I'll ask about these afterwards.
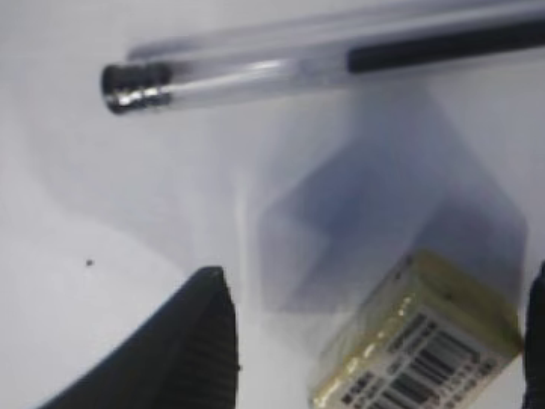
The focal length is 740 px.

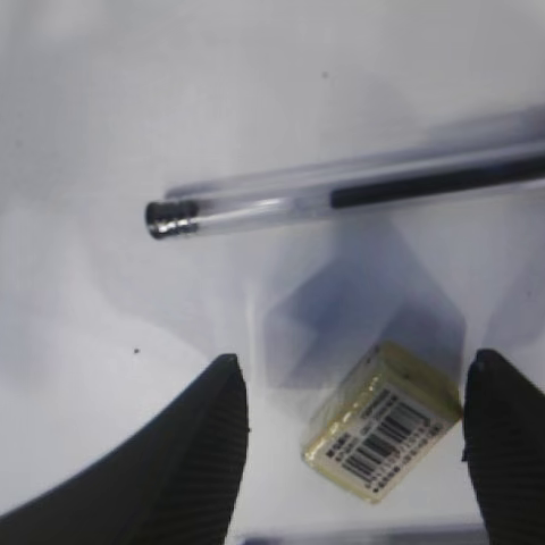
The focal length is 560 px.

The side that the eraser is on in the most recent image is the right.
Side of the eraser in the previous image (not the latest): right.
